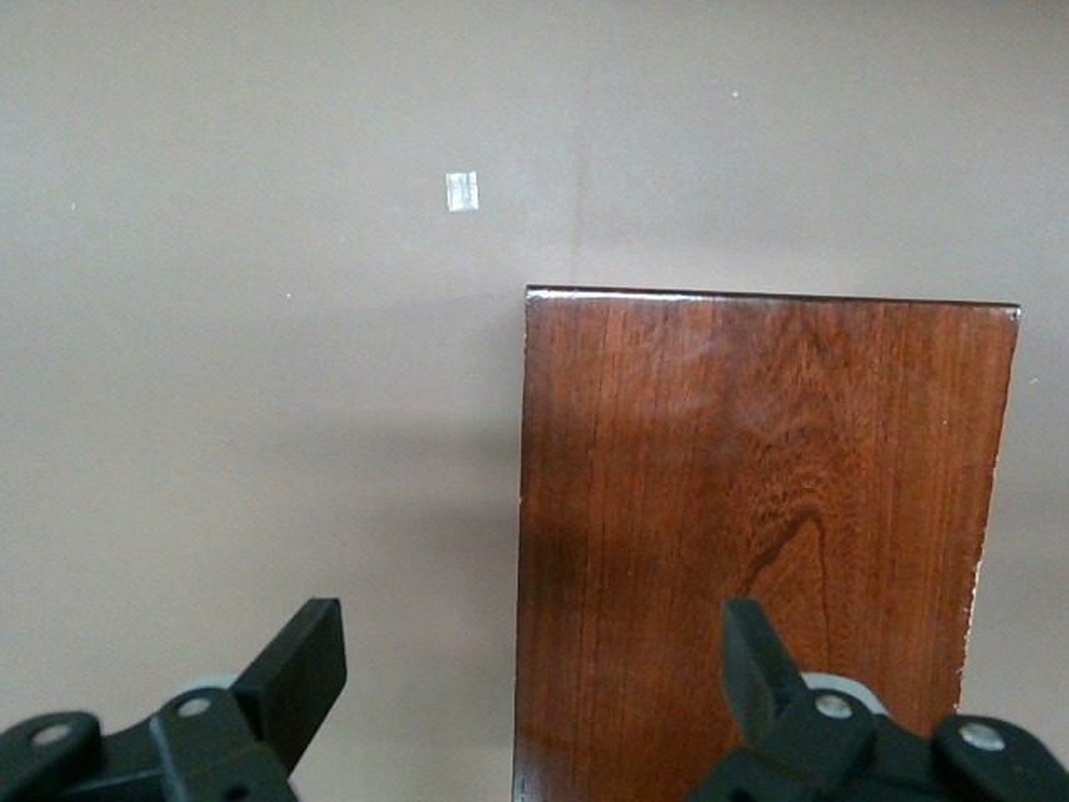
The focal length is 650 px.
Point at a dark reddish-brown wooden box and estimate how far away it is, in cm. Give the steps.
Position in the image: (750, 537)
Edges: (520, 542), (977, 561)
Size in pixels = sqrt((977 - 520)^2 + (561 - 542)^2) = 457 px
True size ≈ 25.1 cm
Distance = focal length * true size / size in pixels = 650 * 25.1 / 457 = 35.7 cm
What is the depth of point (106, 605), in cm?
57.3
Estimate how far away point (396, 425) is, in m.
0.55
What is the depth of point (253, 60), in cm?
49.6
